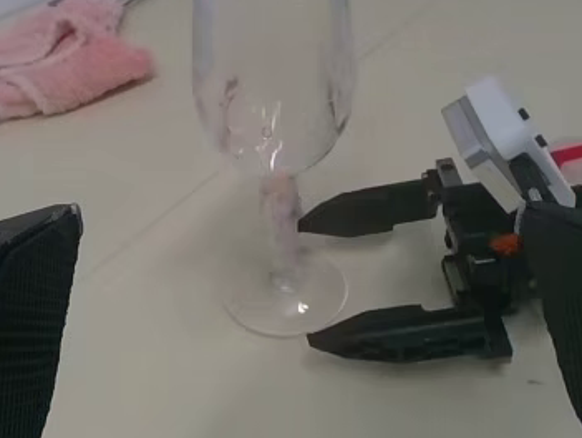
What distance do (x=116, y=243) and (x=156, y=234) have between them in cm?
2.3

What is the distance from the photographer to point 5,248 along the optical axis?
74mm

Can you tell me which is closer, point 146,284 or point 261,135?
point 261,135

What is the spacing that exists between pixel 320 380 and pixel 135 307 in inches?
4.04

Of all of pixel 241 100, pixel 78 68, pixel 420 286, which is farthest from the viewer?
pixel 78 68

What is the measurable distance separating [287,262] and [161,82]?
0.254 meters

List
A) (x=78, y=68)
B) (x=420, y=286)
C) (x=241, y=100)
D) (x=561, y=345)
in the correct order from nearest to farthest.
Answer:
(x=561, y=345) < (x=241, y=100) < (x=420, y=286) < (x=78, y=68)

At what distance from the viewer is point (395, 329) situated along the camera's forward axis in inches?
11.08

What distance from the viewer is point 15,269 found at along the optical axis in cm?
7.4

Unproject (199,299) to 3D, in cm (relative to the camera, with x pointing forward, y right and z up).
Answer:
(34.1, -4.7, -4.1)

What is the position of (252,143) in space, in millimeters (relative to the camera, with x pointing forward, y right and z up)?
(255, -15, 29)

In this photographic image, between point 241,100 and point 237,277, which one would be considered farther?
point 237,277

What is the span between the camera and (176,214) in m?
0.394

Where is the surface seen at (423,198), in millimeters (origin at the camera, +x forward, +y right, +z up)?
(346, 68, 11)

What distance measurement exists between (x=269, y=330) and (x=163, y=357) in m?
0.052

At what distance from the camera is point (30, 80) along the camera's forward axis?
0.477 meters

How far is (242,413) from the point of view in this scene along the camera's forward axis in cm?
29.1

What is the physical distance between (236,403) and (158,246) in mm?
113

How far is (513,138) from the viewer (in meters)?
0.263

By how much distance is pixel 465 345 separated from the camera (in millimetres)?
284

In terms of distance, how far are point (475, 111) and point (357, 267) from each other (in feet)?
0.384

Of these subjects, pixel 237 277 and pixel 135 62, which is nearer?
pixel 237 277

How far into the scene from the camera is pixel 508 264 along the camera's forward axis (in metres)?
0.277
